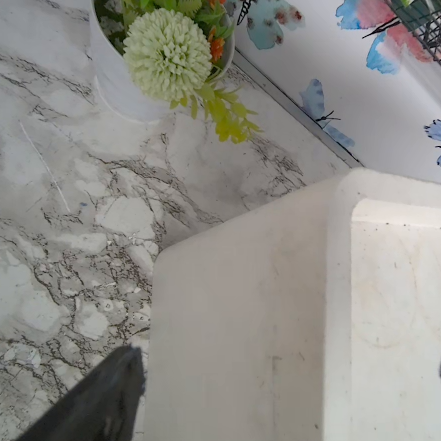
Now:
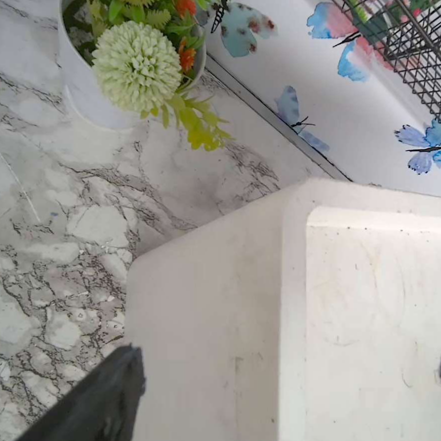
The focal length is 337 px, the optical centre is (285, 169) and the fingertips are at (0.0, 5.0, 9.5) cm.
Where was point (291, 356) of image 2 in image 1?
[336, 358]
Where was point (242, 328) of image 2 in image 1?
[280, 326]
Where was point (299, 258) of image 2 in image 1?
[345, 254]
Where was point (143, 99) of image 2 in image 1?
[173, 88]
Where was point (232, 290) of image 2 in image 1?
[268, 286]
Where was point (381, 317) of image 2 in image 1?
[421, 319]
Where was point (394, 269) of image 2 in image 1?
[434, 268]
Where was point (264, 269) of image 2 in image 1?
[304, 264]
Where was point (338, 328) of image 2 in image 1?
[378, 329]
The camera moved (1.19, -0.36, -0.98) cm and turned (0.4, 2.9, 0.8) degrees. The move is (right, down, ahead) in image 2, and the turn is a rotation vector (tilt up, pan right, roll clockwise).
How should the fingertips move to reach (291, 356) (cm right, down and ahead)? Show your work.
Match in image 1: (336, 358)
Lens distortion: small
Without the rotation = (336, 358) rotated by (-0.4, -2.9, -0.8) degrees = (321, 359)
Parallax in x = 321 - 291 = 30 px
Pixels from centre = 321 - 285 = 36 px
Depth = (focal length * move right - pixels from centre * move ahead) / parallax = (337 * 1.19 - 36 * (-0.98)) / 30 = (401.03 - (-35.28)) / 30 = 436.31 / 30 = 14.5 cm
Right of the camera: about 0.2 cm
Down from the camera: about 7.5 cm
Offset = (right, down, depth) - fingertips = (0.2, 7.5, 14.5) - (0.0, 5.0, 9.5) = (0.2, 2.5, 5.0) cm
Between the fingers? no
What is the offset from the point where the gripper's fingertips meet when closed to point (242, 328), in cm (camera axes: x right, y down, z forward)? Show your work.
Match in image 1: (280, 326)
Lens distortion: small
Without the rotation = (280, 326) rotated by (-0.4, -2.9, -0.8) degrees = (265, 329)
Parallax in x = 265 - 242 = 23 px
Pixels from centre = 265 - 285 = -20 px
Depth = (focal length * move right - pixels from centre * move ahead) / parallax = (337 * 1.19 - (-20) * (-0.98)) / 23 = (401.03 - 19.6) / 23 = 381.43 / 23 = 16.6 cm
Right of the camera: about -2.1 cm
Down from the camera: about 7.3 cm
Offset = (right, down, depth) - fingertips = (-2.1, 7.3, 16.6) - (0.0, 5.0, 9.5) = (-2.1, 2.3, 7.1) cm
Between the fingers? no
